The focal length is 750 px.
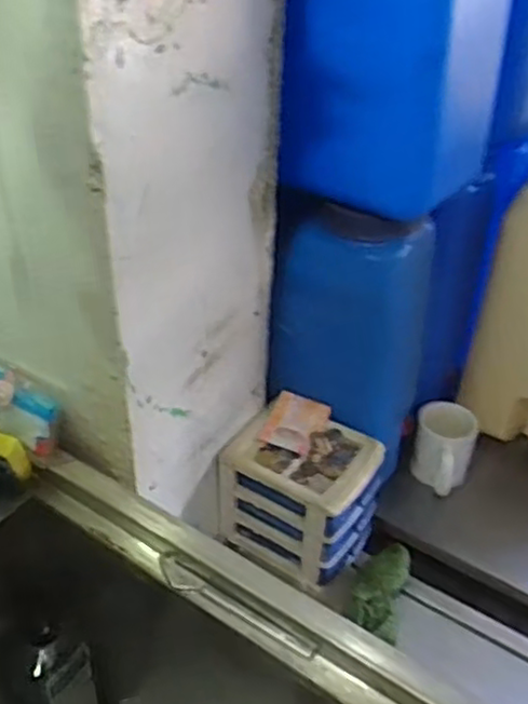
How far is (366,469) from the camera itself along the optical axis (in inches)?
36.04

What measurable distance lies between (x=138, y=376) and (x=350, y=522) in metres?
0.353

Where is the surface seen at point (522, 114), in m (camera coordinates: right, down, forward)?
(0.332, -0.305, 0.988)

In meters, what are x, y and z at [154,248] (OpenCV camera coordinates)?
(-0.097, -0.091, 0.662)

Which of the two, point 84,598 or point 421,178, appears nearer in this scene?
point 421,178

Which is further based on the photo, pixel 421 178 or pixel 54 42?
pixel 421 178

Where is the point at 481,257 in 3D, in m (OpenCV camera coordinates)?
(0.313, -0.136, 1.097)

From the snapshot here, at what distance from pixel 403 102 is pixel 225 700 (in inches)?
31.49

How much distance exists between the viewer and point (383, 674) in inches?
23.66

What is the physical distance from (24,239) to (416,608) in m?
0.643

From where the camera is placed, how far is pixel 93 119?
1.776ft

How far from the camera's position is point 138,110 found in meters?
0.580

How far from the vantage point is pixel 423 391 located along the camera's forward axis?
1.206 metres

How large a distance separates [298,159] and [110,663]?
658mm

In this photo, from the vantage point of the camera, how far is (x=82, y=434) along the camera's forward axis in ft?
2.580

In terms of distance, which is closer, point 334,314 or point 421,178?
point 421,178

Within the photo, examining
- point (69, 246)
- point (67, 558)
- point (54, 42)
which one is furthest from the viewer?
point (67, 558)

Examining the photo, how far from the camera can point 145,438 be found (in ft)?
2.499

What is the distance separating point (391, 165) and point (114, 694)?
0.733 metres

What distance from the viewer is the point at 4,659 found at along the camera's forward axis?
829 millimetres

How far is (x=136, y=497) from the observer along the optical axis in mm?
749

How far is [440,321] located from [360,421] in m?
0.235

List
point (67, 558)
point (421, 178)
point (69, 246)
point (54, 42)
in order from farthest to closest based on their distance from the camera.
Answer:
point (67, 558), point (421, 178), point (69, 246), point (54, 42)
